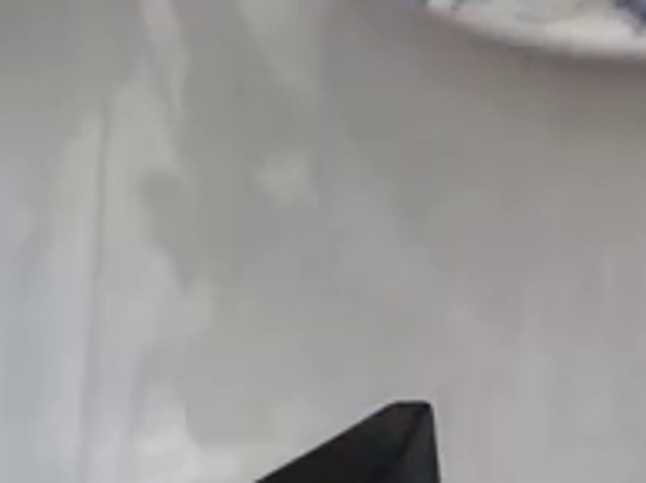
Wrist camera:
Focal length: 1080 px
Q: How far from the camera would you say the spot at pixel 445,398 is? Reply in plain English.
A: From where the picture was taken, the spot at pixel 445,398 is about 238 mm away.
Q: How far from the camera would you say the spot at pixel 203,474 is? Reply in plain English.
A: From where the picture was taken, the spot at pixel 203,474 is about 236 mm away.
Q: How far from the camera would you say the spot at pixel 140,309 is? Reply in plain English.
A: From where the picture was taken, the spot at pixel 140,309 is about 265 mm away.
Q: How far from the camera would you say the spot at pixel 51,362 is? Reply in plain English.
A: From where the picture was taken, the spot at pixel 51,362 is about 259 mm away.
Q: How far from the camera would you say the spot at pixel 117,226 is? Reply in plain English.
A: From where the picture was taken, the spot at pixel 117,226 is about 281 mm away.
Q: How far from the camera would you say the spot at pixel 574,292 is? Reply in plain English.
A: From where the picture was taken, the spot at pixel 574,292 is about 249 mm away.
